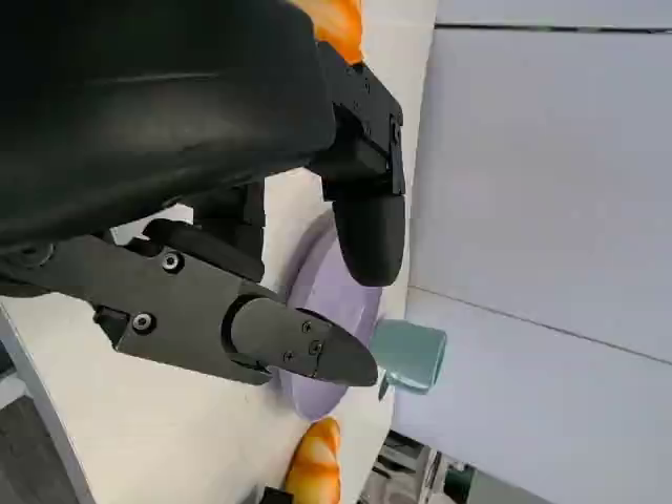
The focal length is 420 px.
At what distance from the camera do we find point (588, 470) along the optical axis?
0.70m

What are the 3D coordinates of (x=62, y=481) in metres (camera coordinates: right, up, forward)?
(-0.704, -0.577, 1.031)

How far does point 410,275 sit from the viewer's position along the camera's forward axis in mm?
736

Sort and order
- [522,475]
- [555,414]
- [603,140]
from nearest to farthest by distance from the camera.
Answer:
[603,140], [555,414], [522,475]

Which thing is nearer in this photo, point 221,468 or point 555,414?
point 221,468

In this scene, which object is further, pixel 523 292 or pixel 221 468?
pixel 523 292

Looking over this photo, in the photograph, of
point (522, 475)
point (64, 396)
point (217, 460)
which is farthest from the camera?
point (522, 475)

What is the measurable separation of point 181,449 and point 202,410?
2.6cm

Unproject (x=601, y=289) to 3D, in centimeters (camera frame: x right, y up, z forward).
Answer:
(36.2, -5.0, 57.2)

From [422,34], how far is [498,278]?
0.37 m

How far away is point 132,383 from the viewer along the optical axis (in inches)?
8.28

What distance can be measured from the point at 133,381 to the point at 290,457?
10.64 inches

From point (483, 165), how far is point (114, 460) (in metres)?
0.55

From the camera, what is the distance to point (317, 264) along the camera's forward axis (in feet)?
1.06

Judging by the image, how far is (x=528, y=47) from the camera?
504 millimetres

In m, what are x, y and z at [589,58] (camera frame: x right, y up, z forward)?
(0.289, 0.229, 0.477)

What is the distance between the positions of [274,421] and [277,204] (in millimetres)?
206

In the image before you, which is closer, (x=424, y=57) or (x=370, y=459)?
(x=424, y=57)

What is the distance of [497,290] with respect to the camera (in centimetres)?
65.6

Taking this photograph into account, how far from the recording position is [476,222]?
62.9 cm

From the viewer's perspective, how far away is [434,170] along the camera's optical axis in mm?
632

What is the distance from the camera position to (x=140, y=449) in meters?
0.23
